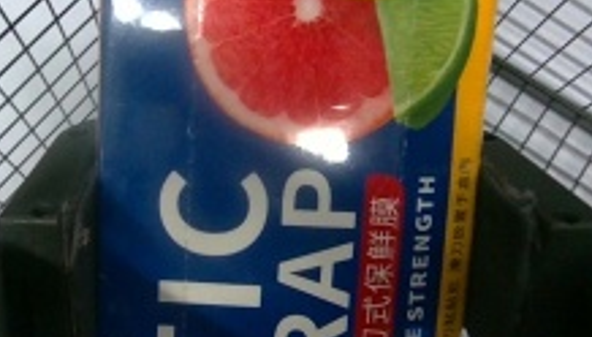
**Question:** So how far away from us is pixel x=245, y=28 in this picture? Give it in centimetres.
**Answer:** 6.6cm.

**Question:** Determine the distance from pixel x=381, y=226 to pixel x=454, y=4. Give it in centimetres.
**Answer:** 2.7cm.

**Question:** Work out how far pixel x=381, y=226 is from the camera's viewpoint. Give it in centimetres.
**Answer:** 7.0cm.

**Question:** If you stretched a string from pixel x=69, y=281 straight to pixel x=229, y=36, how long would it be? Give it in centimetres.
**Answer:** 3.3cm.

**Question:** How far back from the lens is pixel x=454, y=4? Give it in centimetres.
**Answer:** 6.9cm.

